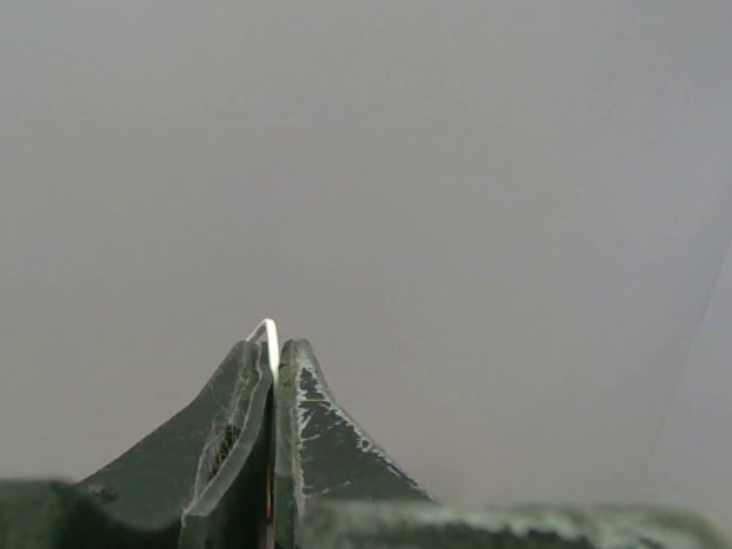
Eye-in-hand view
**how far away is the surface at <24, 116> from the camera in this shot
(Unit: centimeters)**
50.4 cm

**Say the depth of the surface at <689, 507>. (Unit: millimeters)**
918 mm

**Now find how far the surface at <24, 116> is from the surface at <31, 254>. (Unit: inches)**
4.2 in

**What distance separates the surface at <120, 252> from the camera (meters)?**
0.571 m

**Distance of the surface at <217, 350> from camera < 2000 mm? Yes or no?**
yes

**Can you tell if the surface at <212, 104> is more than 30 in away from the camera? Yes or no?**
no

